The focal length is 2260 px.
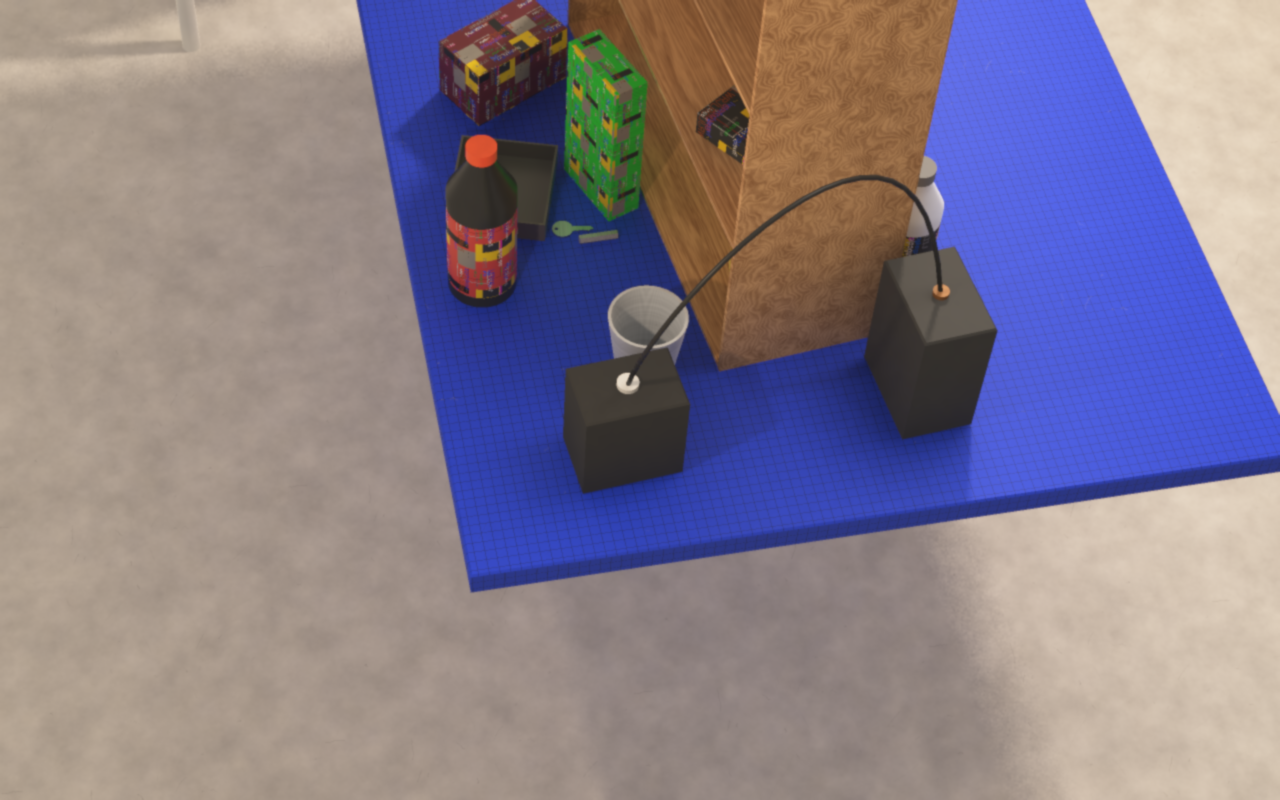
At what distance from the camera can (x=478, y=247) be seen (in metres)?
2.199

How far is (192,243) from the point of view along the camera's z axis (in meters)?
3.345

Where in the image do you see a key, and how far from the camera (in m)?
(567, 229), 2.338 m

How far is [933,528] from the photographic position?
3104mm

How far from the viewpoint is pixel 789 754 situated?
2.881 meters

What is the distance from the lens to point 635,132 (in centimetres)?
226.5

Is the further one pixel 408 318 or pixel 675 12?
pixel 408 318

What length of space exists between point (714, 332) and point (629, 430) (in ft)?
0.732

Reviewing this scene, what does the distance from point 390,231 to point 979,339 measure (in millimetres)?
1466

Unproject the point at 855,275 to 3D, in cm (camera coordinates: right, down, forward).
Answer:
(20.8, -12.0, 218.5)

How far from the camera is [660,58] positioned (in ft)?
7.354

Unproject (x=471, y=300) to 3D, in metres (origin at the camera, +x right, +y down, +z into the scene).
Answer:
(-0.169, -0.100, 2.266)

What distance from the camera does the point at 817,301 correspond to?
2199mm

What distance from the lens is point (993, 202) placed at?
94.32 inches

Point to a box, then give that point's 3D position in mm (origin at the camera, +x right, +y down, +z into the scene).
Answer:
[502,59], at (-145, -359, 2382)

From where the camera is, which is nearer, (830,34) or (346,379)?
(830,34)

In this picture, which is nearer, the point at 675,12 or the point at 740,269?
the point at 740,269

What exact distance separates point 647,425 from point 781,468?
163 millimetres

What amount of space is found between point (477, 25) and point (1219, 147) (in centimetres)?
159.4
